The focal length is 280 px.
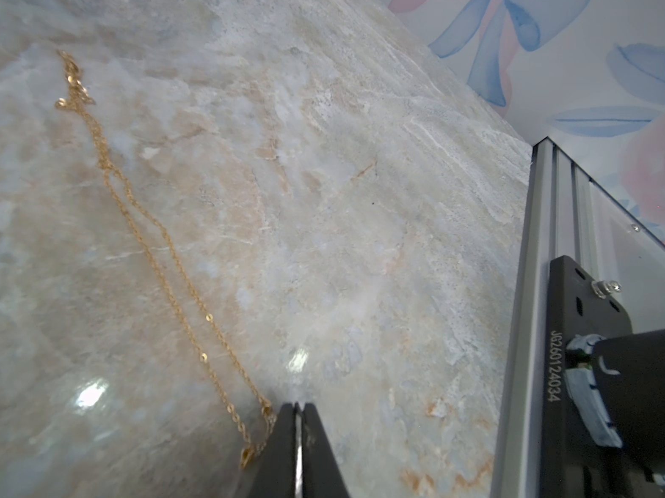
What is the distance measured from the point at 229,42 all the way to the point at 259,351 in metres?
0.176

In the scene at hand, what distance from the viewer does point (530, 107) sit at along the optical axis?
1.218ft

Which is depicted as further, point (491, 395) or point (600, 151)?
point (600, 151)

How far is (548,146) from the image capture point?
1.201ft

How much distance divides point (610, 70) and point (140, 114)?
17.13 inches

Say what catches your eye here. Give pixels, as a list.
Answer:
- thin gold necklace [144,224]

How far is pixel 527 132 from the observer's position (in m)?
0.387

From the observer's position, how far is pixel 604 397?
6.34 inches

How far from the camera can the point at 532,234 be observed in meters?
0.254

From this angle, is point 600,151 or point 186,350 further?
point 600,151

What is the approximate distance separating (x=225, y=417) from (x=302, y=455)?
1.19 inches

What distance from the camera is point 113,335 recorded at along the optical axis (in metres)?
0.083

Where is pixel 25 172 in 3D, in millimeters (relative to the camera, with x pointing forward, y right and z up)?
(89, -110, 26)

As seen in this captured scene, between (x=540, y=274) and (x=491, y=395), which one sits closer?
(x=491, y=395)

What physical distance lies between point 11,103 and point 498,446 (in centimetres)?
24.9

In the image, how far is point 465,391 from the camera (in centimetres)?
14.7

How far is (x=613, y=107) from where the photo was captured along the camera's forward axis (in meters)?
0.343

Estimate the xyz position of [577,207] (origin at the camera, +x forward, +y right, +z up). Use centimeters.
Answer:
(31.9, 24.4, 3.9)
